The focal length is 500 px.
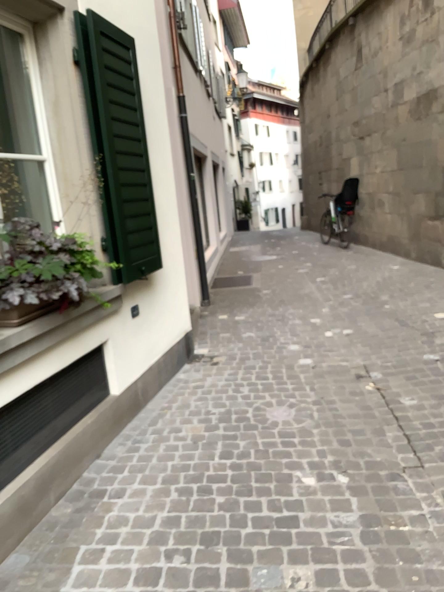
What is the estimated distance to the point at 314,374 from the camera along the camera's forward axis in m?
3.78

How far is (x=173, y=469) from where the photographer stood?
2.61m

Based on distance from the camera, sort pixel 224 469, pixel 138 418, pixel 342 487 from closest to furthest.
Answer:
pixel 342 487 → pixel 224 469 → pixel 138 418

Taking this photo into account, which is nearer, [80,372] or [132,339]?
[80,372]

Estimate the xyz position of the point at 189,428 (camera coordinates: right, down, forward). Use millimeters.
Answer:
(-203, 816, 3047)

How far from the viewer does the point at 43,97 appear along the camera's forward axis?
2730mm

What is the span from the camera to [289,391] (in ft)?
11.5

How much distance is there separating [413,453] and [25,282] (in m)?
2.14

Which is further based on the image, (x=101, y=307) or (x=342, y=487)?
(x=101, y=307)

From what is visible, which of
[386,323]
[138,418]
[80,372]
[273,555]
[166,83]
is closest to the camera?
[273,555]

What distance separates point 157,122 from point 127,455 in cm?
248

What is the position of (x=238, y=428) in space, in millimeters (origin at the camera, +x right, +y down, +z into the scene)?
(92, 807, 3016)

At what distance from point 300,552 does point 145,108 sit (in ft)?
10.1

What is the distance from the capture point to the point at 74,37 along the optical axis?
2740mm

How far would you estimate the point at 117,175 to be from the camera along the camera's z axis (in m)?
2.97

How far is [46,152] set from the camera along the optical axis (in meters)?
2.69

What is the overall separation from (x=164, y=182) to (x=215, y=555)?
2746 mm

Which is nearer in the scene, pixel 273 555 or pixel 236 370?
pixel 273 555

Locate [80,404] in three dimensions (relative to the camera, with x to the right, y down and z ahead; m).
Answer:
(-0.79, 0.62, 2.79)

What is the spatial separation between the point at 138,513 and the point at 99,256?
137 centimetres

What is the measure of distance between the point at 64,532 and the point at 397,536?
1.42 meters

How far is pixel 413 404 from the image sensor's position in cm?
318

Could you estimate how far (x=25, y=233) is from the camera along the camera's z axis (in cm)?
225
